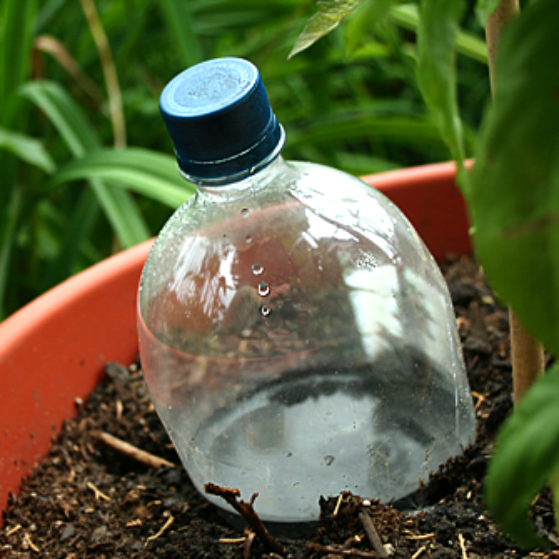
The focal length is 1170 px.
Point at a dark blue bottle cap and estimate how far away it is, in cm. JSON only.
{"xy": [221, 120], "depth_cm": 28.5}
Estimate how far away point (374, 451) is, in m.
0.32
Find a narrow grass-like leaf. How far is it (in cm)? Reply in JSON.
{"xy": [97, 157], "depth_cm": 46.3}
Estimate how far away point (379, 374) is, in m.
0.34
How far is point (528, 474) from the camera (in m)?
0.22
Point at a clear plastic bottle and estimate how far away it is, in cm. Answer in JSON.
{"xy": [292, 316], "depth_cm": 32.6}
